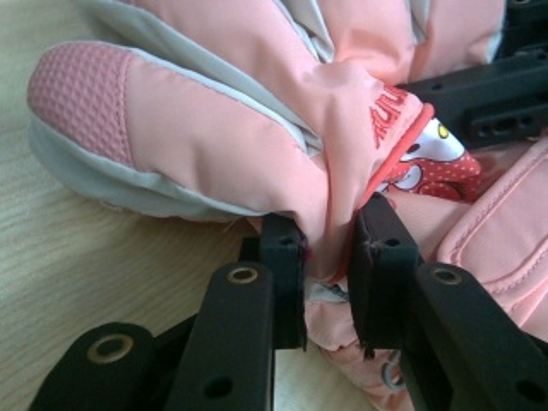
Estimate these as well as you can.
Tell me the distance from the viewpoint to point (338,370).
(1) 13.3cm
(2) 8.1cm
1

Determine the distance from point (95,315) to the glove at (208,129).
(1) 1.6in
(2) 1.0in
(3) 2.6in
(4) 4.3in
3

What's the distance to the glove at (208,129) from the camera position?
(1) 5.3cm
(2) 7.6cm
2

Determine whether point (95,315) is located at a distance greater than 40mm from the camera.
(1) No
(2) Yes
2

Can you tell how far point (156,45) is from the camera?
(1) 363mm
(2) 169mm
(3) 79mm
3

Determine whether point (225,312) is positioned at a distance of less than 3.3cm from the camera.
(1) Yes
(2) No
2

